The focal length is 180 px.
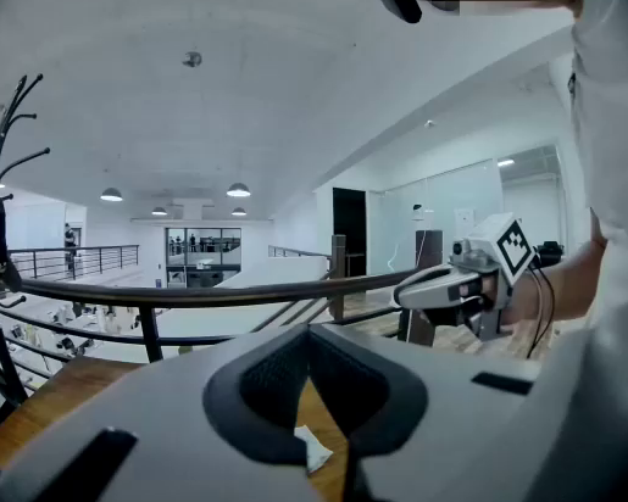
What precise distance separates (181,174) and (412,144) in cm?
639.2

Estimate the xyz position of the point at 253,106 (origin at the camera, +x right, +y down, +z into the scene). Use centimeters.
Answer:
(-105.8, -255.5, 258.6)

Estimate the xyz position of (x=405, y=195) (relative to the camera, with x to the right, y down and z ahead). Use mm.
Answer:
(1965, -1158, 3618)

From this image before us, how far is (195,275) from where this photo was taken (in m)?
6.099

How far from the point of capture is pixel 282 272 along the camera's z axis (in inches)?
94.81

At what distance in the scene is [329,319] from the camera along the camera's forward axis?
2707 mm

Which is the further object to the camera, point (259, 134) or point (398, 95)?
point (259, 134)

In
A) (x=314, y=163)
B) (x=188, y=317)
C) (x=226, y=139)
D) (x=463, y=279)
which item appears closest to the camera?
(x=463, y=279)

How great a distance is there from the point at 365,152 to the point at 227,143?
3.419 metres

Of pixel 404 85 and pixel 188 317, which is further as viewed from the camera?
pixel 188 317

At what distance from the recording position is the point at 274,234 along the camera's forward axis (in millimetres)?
6616

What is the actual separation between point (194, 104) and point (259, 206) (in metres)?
4.218

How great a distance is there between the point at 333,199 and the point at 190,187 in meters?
5.487

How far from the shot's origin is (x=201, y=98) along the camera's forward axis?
212.4cm

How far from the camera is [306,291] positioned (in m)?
0.834

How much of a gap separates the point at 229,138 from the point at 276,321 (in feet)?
12.649

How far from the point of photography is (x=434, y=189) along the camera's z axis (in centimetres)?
295.8

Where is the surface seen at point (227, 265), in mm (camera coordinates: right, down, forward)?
(-3230, 561, 6464)

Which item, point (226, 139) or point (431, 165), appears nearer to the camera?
point (431, 165)

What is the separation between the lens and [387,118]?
132.1 centimetres

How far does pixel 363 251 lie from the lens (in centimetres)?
430.6

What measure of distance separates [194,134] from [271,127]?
5.599ft

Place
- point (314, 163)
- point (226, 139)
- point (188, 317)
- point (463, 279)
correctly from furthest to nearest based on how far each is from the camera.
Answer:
point (226, 139), point (314, 163), point (188, 317), point (463, 279)
